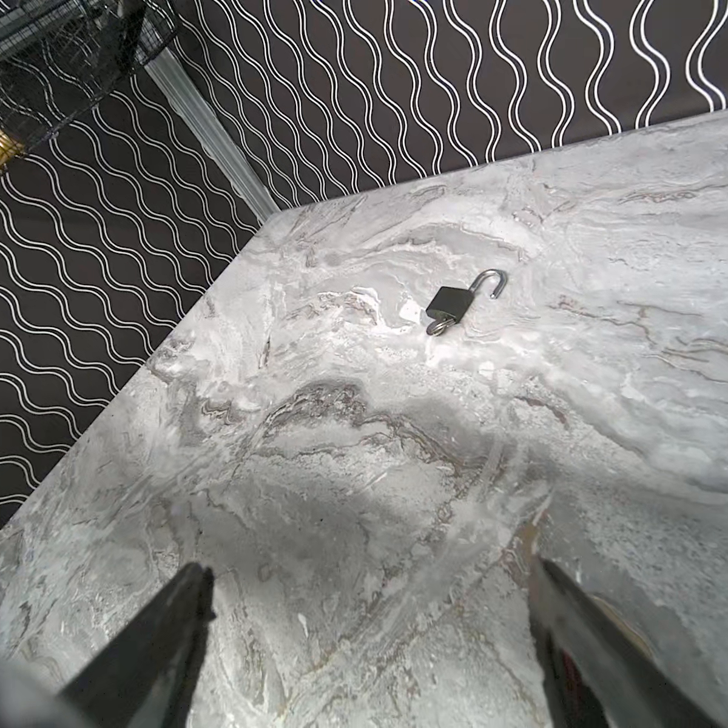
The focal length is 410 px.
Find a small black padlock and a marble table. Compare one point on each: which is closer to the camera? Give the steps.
Small black padlock: at (451, 302), depth ≈ 34.4 cm
Marble table: at (691, 316), depth ≈ 24.3 cm
Depths: 24.3 < 34.4
Closer: marble table
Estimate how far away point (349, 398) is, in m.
0.352
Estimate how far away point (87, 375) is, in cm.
65.2
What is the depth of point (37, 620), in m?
0.382
